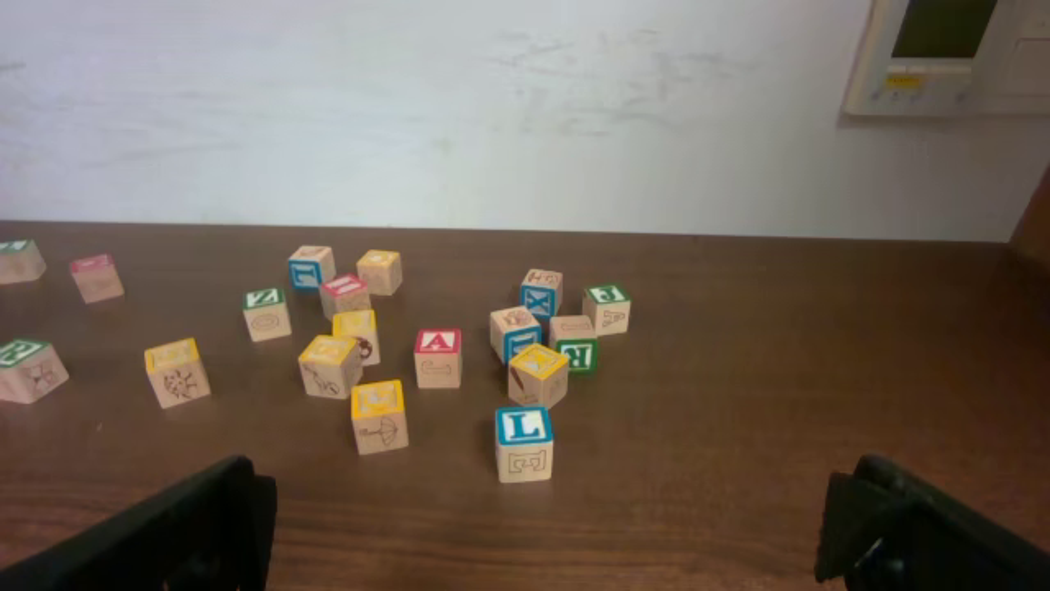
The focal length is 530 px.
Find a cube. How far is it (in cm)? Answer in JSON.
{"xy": [35, 375], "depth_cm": 36.1}
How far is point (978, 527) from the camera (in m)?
0.066
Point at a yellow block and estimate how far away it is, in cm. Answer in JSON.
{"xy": [378, 399], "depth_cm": 32.2}
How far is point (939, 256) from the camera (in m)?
0.587
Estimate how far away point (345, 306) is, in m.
0.438
